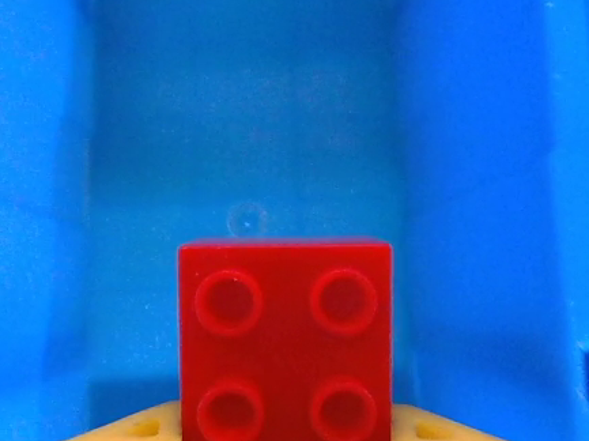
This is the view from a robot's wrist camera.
In this picture, how far from the camera is pixel (203, 438)?
0.073 m
In this picture, how far from the camera is the red brick at (283, 398)?
0.073 m
In this picture, how far from the camera is pixel (347, 252)?
0.074 m
In this picture, how far from the camera is pixel (230, 271)?
0.073 m
In this picture, how far from the camera is pixel (169, 132)?
0.218 m
In this picture, how far from the camera is pixel (327, 149)?
0.221 m
